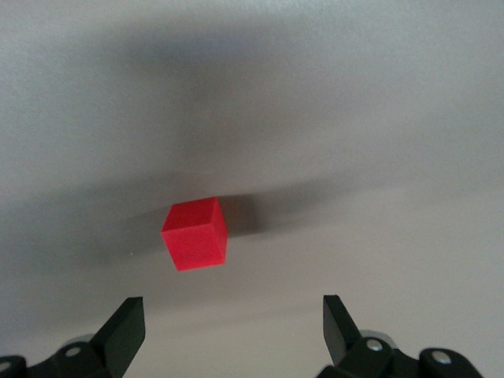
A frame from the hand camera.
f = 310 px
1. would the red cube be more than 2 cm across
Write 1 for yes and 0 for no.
1
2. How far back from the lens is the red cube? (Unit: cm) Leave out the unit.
19.5
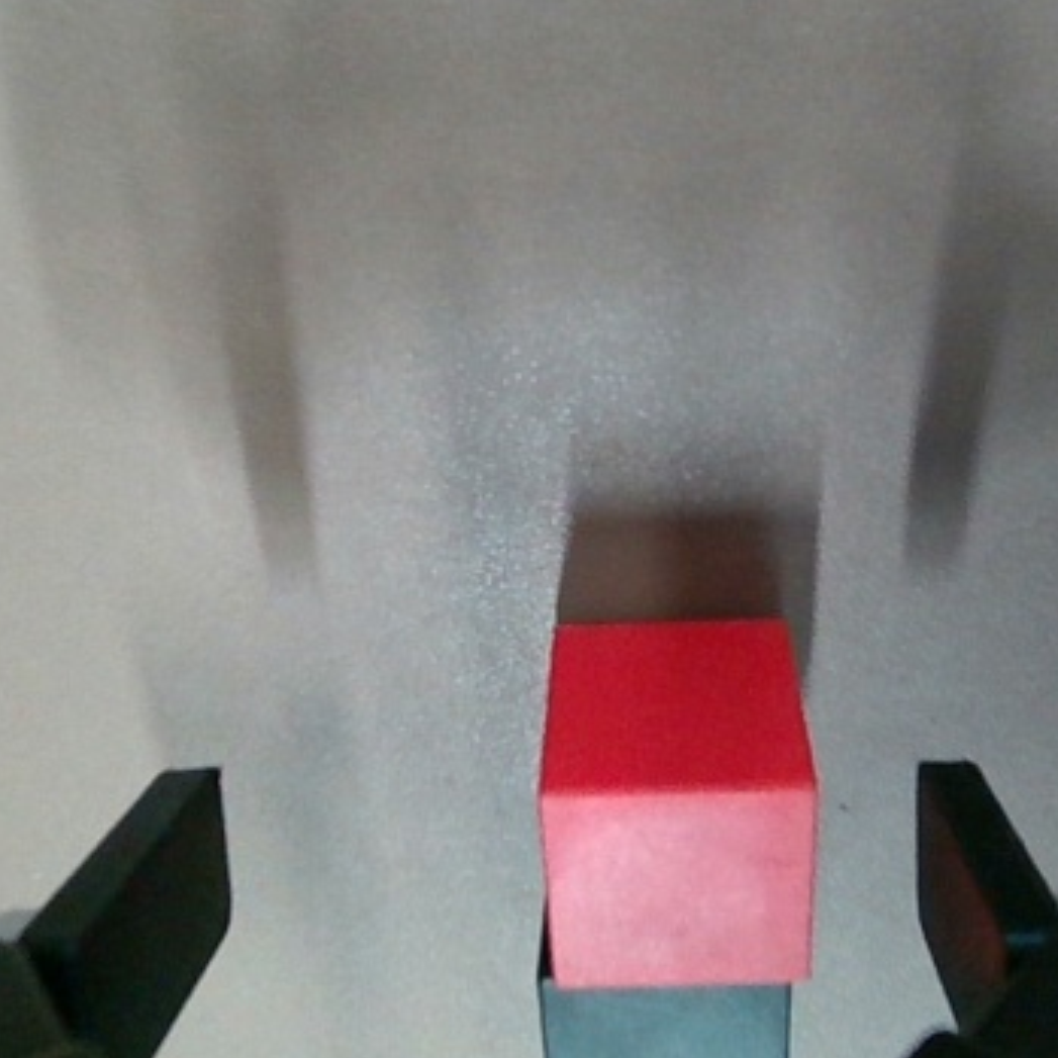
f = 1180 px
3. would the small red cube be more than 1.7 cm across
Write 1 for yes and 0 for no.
1
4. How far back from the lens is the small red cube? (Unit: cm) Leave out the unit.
14.4
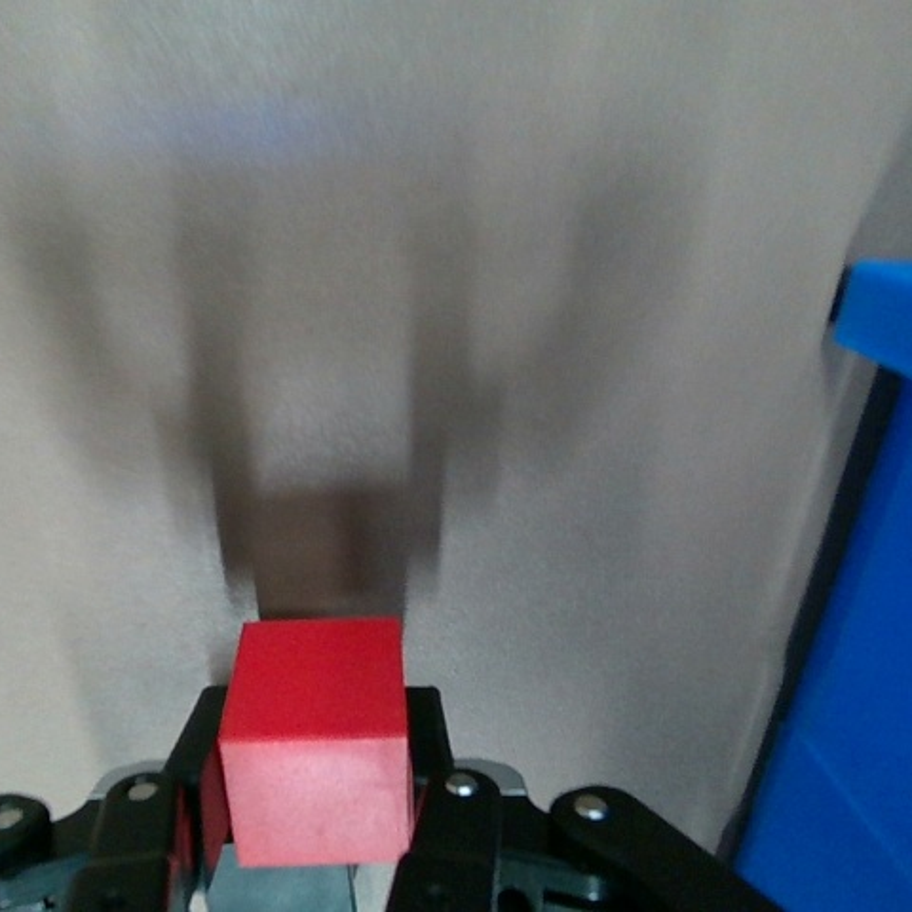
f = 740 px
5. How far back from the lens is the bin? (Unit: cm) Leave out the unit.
16.1
